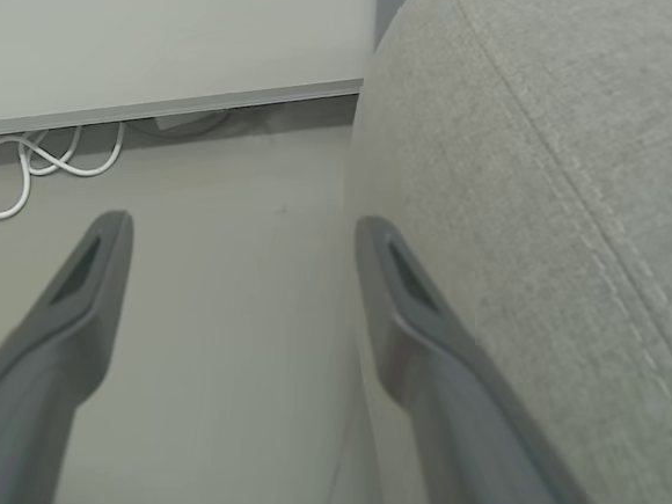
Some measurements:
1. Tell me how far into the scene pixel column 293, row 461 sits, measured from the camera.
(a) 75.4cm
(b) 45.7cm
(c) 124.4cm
(b) 45.7cm
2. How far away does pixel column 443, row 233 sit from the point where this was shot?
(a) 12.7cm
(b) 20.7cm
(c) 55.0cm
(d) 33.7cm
(b) 20.7cm
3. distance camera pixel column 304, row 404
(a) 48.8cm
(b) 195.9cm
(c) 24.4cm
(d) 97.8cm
(a) 48.8cm
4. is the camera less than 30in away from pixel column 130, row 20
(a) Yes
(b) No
(a) Yes
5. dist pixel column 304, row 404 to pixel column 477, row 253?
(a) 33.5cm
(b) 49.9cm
(a) 33.5cm
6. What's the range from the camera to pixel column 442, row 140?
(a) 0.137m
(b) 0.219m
(b) 0.219m
